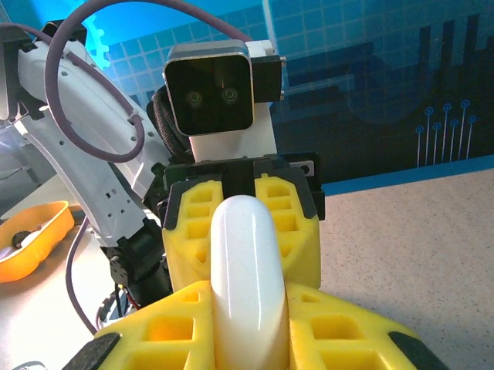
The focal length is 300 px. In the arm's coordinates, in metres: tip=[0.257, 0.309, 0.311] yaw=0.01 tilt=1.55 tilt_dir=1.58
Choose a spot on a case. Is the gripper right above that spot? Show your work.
Case: at (248, 270)
Where the gripper would land: (252, 300)
Gap right in the picture ≈ 0.002 m
Gap up in the picture ≈ -0.004 m
Picture right, in the arm's axes = (cos(yaw), sin(yaw)) = (cos(0.01), sin(0.01)) = (1.000, 0.010)
Picture up, in the arm's axes = (-sin(yaw), cos(yaw)) = (-0.010, 1.000)
Move = gap right × picture right + gap up × picture up = 0.002 × (1.000, 0.010) + (-0.004) × (-0.010, 1.000) = (0.002, -0.004) m
Goal = tip + move = (0.257, 0.309) + (0.002, -0.004) = (0.259, 0.305) m
Distance to move = √(0.002² + (-0.004)²) = 0.004 m
Lined up (within 0.02 m)? 0.004 < 0.02, so yes
